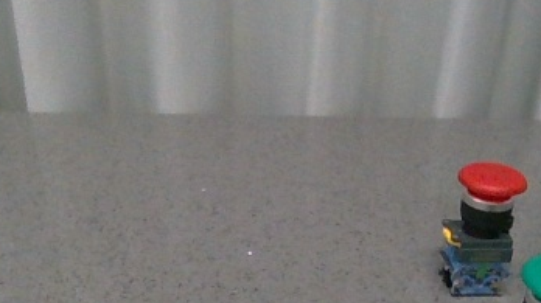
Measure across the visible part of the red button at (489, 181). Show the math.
Physical span ≈ 3.7 cm
Endpoints: (460, 181), (526, 181)
Span in pixels = 526 − 460 = 66 px
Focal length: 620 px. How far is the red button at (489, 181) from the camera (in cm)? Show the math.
Depth = focal length × physical span / span in pixels = 620 × 3.7 / 66 = 34.8 cm
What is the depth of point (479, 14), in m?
0.626
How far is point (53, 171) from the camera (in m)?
0.549
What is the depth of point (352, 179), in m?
0.534
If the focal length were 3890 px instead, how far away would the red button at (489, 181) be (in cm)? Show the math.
Depth = focal length × physical span / span in pixels = 3890 × 3.7 / 66 = 218.1 cm
